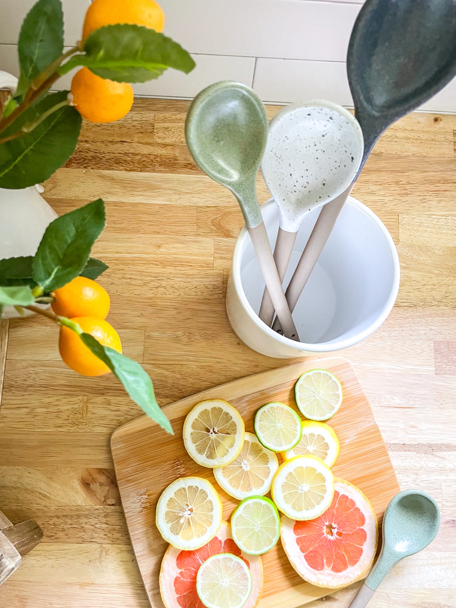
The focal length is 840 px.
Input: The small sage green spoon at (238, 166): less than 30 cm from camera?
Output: no
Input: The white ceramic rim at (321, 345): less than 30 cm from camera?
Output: no
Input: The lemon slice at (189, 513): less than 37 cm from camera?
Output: no
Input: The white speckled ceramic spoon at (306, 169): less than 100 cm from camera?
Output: yes
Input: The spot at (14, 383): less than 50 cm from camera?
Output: no
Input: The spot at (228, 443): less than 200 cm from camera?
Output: yes
